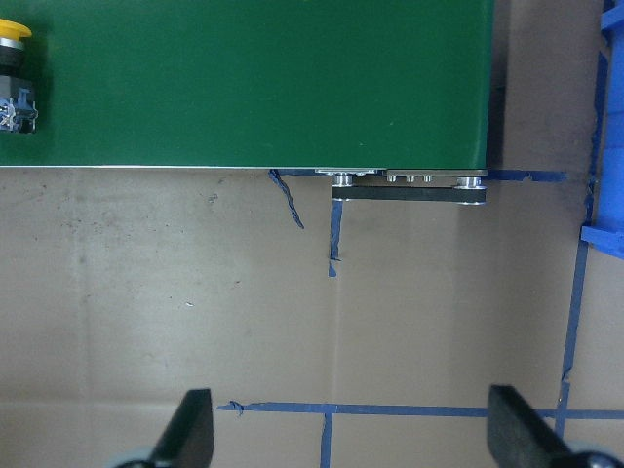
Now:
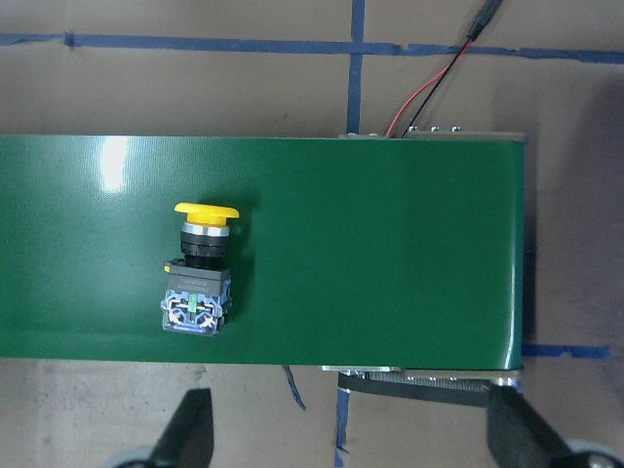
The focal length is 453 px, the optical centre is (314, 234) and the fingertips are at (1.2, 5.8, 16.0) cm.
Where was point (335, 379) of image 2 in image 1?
[329, 194]
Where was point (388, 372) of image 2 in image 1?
[374, 174]
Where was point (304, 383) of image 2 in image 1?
[302, 205]
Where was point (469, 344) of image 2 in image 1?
[442, 147]
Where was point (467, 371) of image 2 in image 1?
[440, 170]
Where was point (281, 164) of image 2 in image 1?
out of view
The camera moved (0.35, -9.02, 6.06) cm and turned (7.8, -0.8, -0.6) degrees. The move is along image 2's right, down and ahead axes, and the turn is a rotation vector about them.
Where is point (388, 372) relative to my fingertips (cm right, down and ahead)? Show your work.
In image 1: (374, 174)
Lens distortion: small
With the camera's turn undone = (374, 174) rotated by (-7.8, 0.8, 0.6) degrees = (380, 237)
Shift in y = 237 − 372 = -135 px
Pixels from centre = 237 − 234 = 3 px
Depth = (focal length × move down − pixels from centre × move ahead) ÷ shift = (453 × (-9.02) − 3 × 6.06) ÷ (-135) = (-4086.06 − 18.18) ÷ (-135) = -4104.24 ÷ (-135) = 30.4 cm
Right of the camera = (x − centre x) × depth ÷ focal length = (388 − 314) × 30.4 ÷ 453 = 5.0 cm
Down from the camera = (y − centre y) × depth ÷ focal length = (372 − 234) × 30.4 ÷ 453 = 9.3 cm
From the fingertips = (right, down, depth) − fingertips = (5.0, 9.3, 30.4) − (1.2, 5.8, 16.0) = (3.8, 3.5, 14.4) cm
Between the fingers? no
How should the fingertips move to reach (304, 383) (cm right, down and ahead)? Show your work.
In image 1: (302, 205)
Lens distortion: small
With the camera's turn undone = (302, 205) rotated by (-7.8, 0.8, 0.6) degrees = (308, 267)
Shift in y = 267 − 383 = -116 px
Pixels from centre = 267 − 234 = 33 px
Depth = (focal length × move down − pixels from centre × move ahead) ÷ shift = (453 × (-9.02) − 33 × 6.06) ÷ (-116) = (-4086.06 − 199.98) ÷ (-116) = -4286.04 ÷ (-116) = 36.9 cm
Right of the camera = (x − centre x) × depth ÷ focal length = (304 − 314) × 36.9 ÷ 453 = -0.8 cm
Down from the camera = (y − centre y) × depth ÷ focal length = (383 − 234) × 36.9 ÷ 453 = 12.1 cm
From the fingertips = (right, down, depth) − fingertips = (-0.8, 12.1, 36.9) − (1.2, 5.8, 16.0) = (-2.0, 6.3, 20.9) cm
Between the fingers? no
